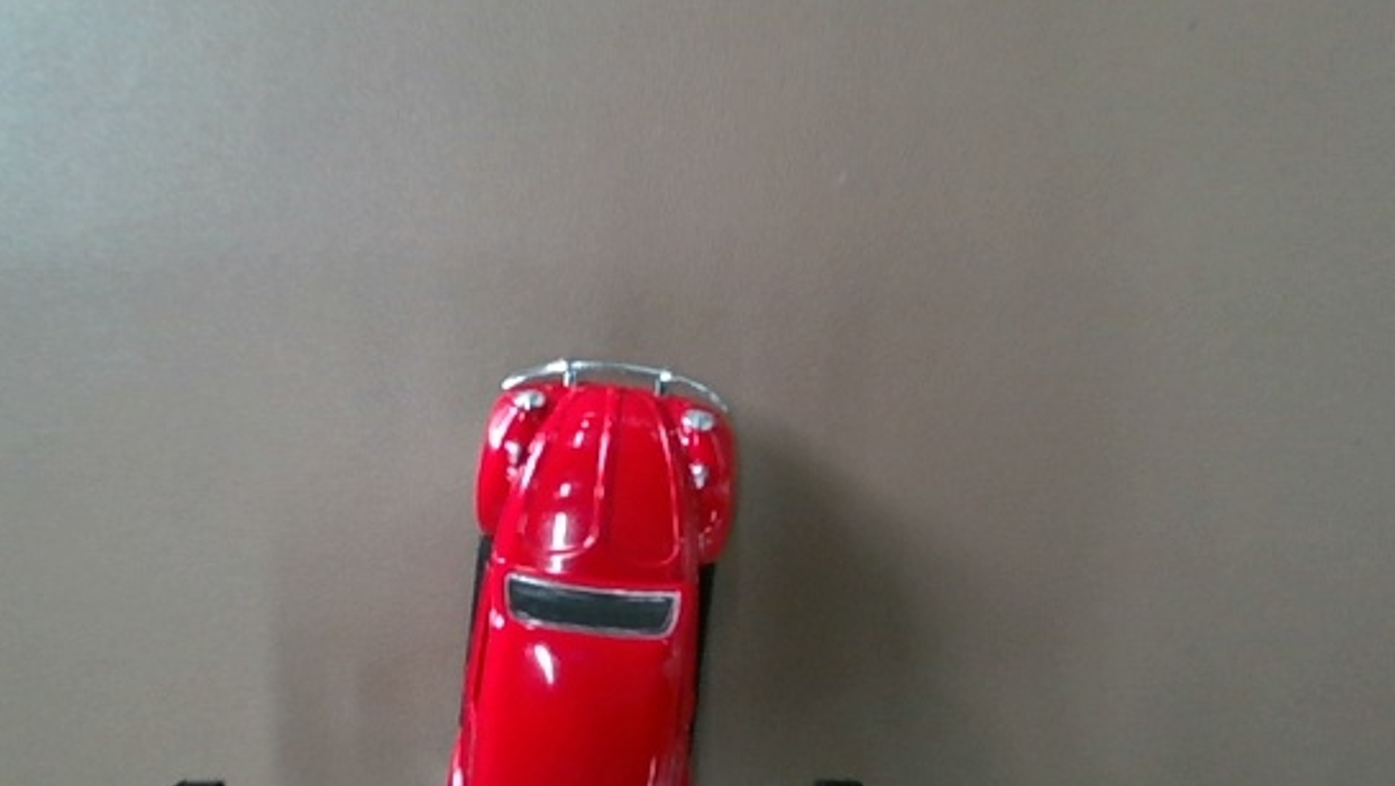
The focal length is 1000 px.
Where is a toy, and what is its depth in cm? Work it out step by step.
Pixel: (607, 462)
Opposite edges: (469, 640), (698, 673)
Apparent span = sqrt((698 - 469)**2 + (673 - 640)**2) = 231 px
Actual span ~ 3.6 cm
Depth = focal length * actual span / apparent span = 1000 * 3.6 / 231 = 15.6 cm
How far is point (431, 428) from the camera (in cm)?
19.3
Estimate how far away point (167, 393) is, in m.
0.194
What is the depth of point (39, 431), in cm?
19.5
